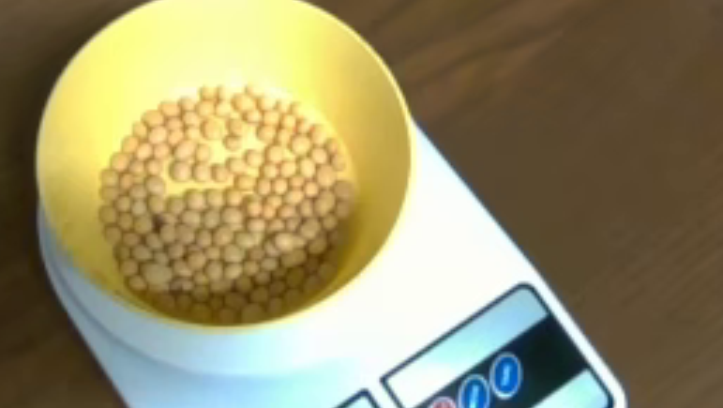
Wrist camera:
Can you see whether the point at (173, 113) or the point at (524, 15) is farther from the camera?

point at (524, 15)

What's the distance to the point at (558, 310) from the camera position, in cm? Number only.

35.0

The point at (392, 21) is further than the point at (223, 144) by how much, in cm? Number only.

9.0

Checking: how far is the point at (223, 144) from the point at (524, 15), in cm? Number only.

16.7

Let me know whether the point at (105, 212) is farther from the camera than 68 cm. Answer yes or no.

No

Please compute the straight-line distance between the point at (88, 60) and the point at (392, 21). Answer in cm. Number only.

16.0

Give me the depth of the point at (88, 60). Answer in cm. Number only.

29.8

